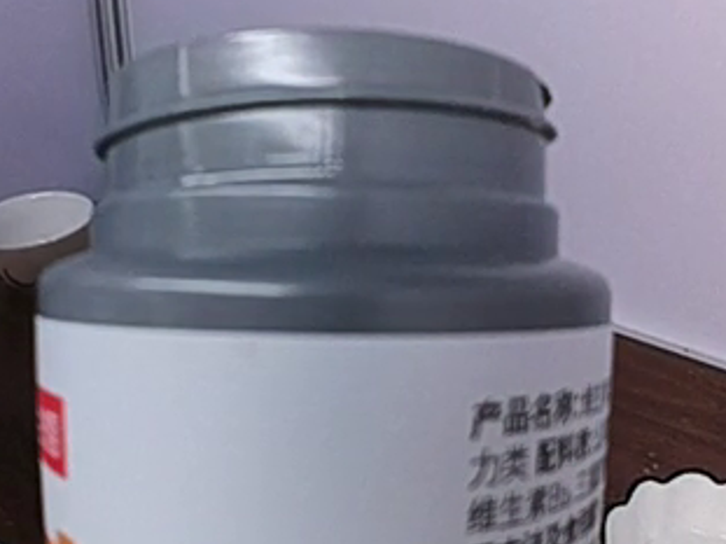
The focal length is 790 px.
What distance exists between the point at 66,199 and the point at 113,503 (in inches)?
27.54

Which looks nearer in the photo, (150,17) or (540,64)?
(540,64)

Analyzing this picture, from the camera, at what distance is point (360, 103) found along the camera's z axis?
0.193ft

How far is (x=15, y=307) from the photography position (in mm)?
649

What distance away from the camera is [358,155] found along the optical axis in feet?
0.193

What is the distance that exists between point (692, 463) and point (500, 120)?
50.3 cm

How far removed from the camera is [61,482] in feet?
0.192

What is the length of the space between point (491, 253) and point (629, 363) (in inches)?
22.81

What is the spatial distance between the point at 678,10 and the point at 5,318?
599 mm

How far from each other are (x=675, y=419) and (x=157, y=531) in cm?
54.9

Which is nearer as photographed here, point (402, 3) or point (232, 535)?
point (232, 535)

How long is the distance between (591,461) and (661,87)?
56.5cm

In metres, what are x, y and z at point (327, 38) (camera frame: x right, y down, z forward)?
(-0.003, -0.018, 0.059)

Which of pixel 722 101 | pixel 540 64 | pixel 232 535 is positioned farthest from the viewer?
pixel 540 64

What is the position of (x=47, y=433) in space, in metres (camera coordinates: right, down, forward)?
(-0.026, 0.013, 0.061)

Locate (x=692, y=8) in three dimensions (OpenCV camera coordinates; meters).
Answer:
(0.244, -0.194, 0.530)

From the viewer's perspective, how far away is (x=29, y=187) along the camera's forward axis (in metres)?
0.848

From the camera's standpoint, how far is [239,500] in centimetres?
5.1

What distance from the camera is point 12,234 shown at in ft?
2.253

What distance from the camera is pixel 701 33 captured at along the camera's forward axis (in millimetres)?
534

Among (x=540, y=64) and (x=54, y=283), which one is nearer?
(x=54, y=283)

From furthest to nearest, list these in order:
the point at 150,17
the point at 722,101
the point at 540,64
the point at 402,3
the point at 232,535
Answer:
the point at 150,17 > the point at 402,3 > the point at 540,64 > the point at 722,101 > the point at 232,535

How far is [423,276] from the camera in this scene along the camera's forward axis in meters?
0.055
